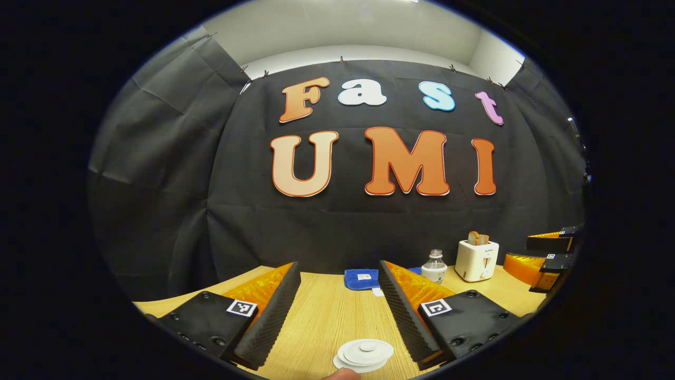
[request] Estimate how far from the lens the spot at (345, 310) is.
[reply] Somewhere near 385 mm.
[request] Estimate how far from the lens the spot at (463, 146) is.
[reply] Somewhere near 593 mm.
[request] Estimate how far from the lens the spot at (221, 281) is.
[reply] Somewhere near 626 mm.
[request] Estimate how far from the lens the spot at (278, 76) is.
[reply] Somewhere near 807 mm.
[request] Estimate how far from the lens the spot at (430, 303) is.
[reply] Somewhere near 64 mm.
